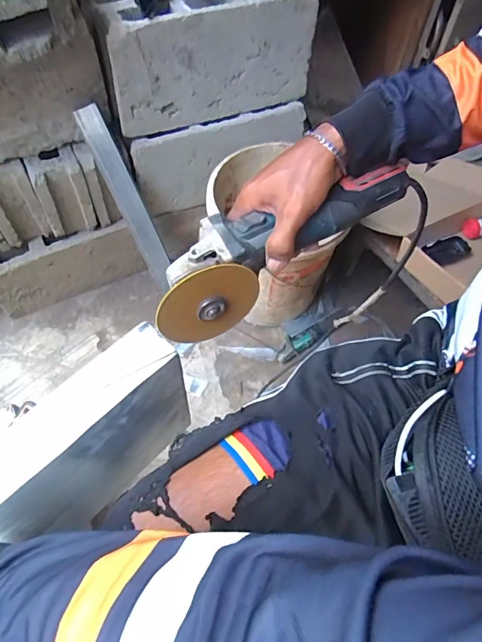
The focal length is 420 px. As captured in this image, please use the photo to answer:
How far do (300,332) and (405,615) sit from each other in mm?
922

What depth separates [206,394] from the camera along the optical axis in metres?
0.988

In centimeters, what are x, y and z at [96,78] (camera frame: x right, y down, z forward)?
(-27.5, -46.2, 78.9)

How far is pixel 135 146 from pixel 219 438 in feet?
2.077

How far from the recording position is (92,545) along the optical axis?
25.6 centimetres

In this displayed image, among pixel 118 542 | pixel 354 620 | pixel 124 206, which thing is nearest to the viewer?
pixel 354 620

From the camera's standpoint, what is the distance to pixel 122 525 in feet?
1.250

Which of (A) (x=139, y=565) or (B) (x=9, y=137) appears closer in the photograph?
(A) (x=139, y=565)

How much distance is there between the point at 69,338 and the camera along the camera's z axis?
3.408 feet

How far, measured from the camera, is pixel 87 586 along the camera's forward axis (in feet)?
0.721

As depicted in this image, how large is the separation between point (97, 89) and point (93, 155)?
12.4 cm

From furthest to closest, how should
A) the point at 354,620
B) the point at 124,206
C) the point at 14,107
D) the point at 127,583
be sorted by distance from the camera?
1. the point at 124,206
2. the point at 14,107
3. the point at 127,583
4. the point at 354,620

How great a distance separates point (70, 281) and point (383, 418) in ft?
2.838

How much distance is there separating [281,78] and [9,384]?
905 millimetres

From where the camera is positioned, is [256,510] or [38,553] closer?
[38,553]

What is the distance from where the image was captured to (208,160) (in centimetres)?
90.7

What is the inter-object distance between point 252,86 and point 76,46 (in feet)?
1.112

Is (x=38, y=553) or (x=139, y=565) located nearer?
(x=139, y=565)

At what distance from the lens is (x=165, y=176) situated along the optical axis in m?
0.898

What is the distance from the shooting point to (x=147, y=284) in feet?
3.686

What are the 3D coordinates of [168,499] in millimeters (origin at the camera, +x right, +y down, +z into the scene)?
(-66, 162, 383)

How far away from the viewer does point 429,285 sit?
3.020ft

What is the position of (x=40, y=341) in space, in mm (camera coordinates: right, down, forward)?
(-498, 50, 1035)
